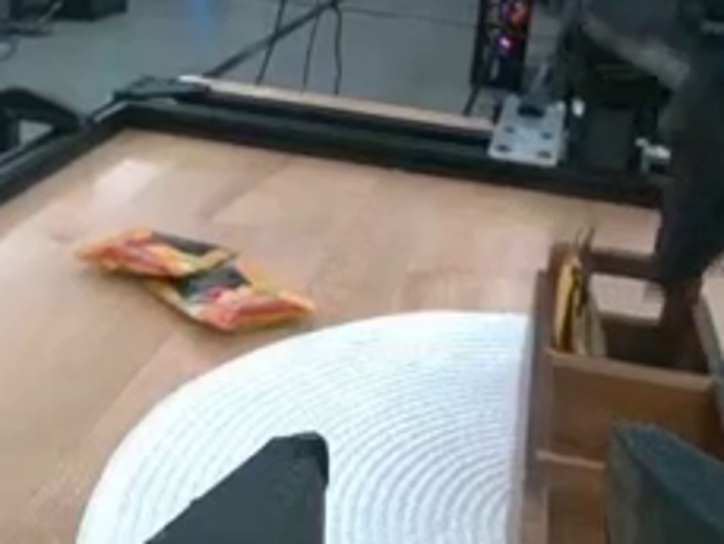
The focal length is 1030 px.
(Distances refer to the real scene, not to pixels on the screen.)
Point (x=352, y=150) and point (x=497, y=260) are 18.9 cm apart.
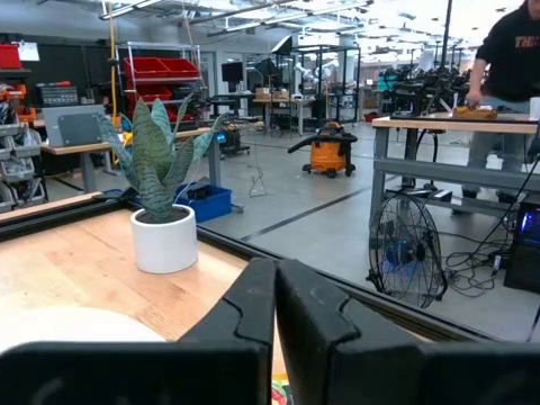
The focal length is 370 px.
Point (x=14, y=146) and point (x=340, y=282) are 271.1 cm apart.
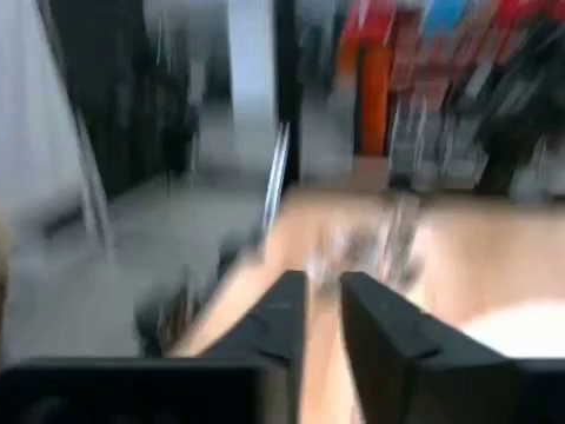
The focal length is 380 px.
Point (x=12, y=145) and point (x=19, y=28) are 44.9 cm apart.
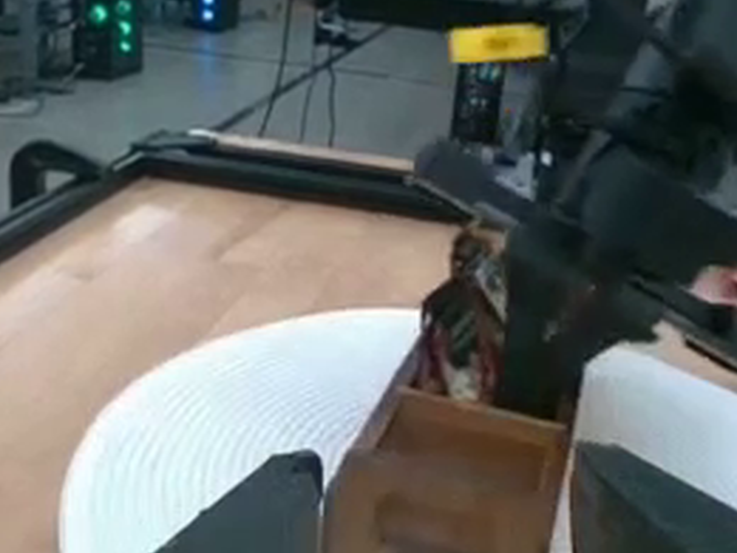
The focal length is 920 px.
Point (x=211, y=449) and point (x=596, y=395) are 21.3 cm apart.
